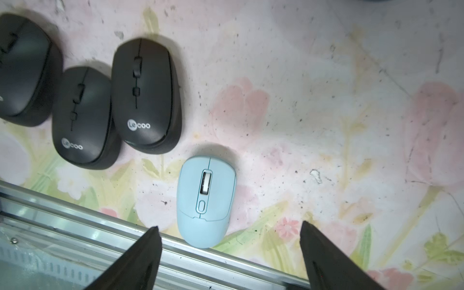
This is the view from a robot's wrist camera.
<question>Please find the distance between the pale blue mouse at [205, 200] and the gripper's fingertips. No need to be exact.</question>
<answer>0.06 m</answer>
